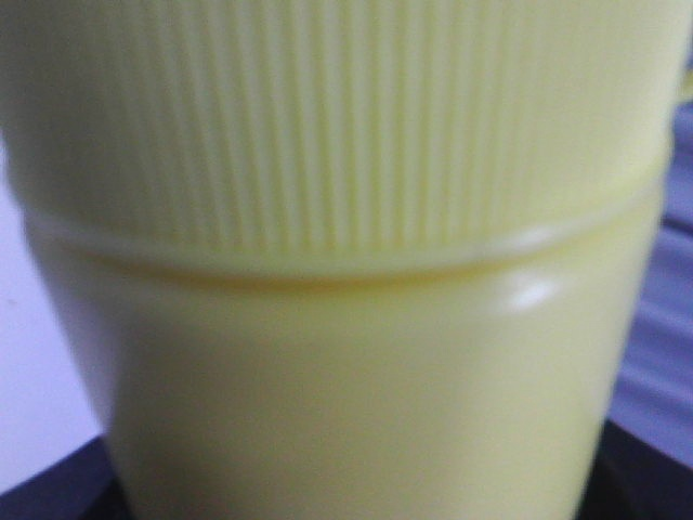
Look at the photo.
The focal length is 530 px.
Q: I'd like the distance from the camera to the surface at (562, 452). Use cm.
A: 6.5 centimetres
Q: How far does the surface at (439, 178) lie from the point of view of this shot? Use cm.
A: 6.1 centimetres
Q: If I'm looking through this camera, how far away is the surface at (499, 177)? Use cm.
A: 6.6 centimetres
Q: Calculate the distance from the surface at (512, 61) to the surface at (562, 452). Use cm.
A: 4.6 centimetres
Q: Give me the direct distance from the surface at (505, 462) to the surface at (439, 178). Use cm.
A: 3.6 centimetres
Q: Depth to the surface at (505, 462), please. Use cm.
A: 6.6 centimetres
Q: How far is the surface at (75, 282) from me, looking through this camera? Use cm.
A: 6.9 centimetres
